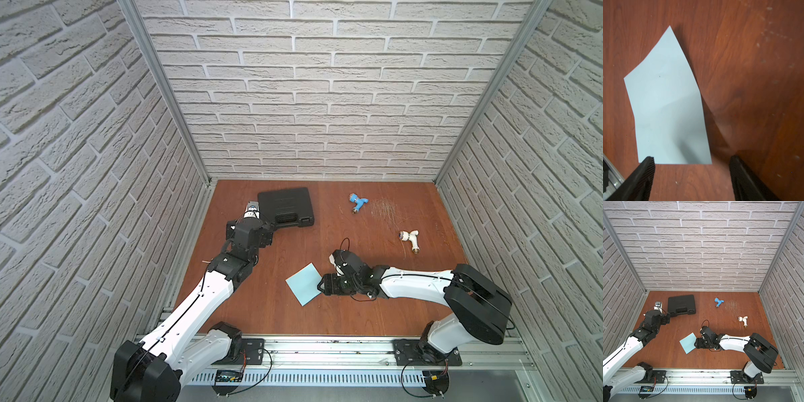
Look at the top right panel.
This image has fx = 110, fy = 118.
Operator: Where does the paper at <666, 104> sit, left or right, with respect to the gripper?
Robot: Left.
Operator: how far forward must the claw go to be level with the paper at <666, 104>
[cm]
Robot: 5 centimeters.
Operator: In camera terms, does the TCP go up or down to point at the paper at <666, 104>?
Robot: Up.
